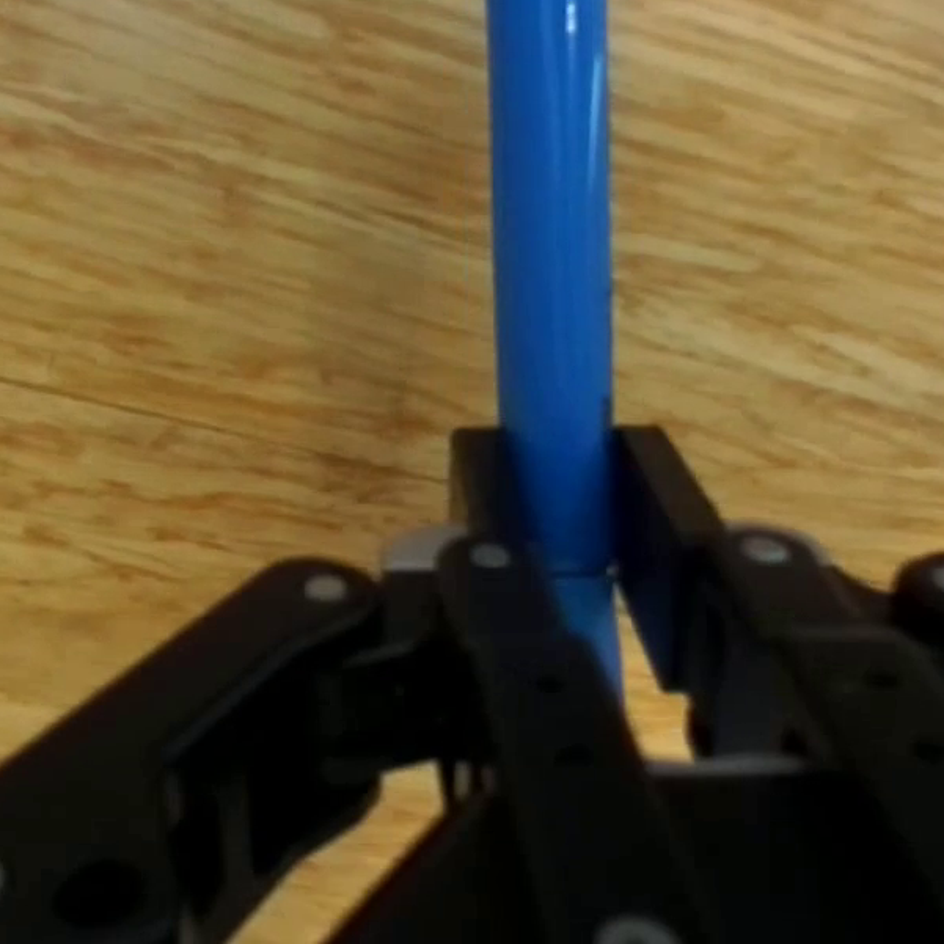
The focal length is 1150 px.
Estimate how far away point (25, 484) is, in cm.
20.1
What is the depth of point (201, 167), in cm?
20.1
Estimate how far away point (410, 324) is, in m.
0.208
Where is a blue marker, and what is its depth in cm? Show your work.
Pixel: (550, 223)
Edge pixels: (493, 265), (609, 262)
Apparent size = sqrt((609 - 493)^2 + (265 - 262)^2) = 116 px
Real size ≈ 1.6 cm
Depth = focal length * real size / apparent size = 1150 * 1.6 / 116 = 15.9 cm
